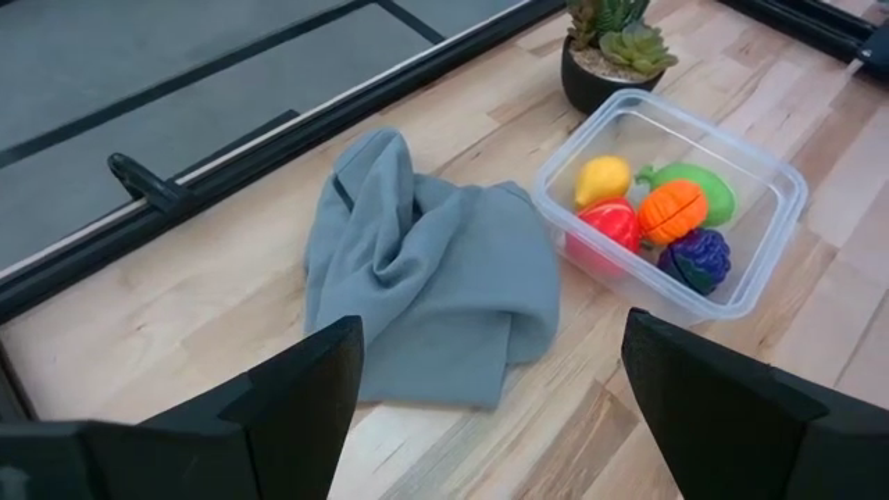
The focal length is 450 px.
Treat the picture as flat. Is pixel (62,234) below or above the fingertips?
above
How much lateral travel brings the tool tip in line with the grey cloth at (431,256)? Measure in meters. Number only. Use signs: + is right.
-0.022
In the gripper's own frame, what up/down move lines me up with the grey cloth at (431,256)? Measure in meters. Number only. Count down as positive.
0.046
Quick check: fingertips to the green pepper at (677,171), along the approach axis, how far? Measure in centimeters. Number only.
28.2
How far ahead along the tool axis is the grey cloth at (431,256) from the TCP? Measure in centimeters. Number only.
17.8
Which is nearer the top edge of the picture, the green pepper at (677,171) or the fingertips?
the green pepper at (677,171)
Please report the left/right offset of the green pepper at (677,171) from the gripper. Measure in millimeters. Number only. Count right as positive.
181
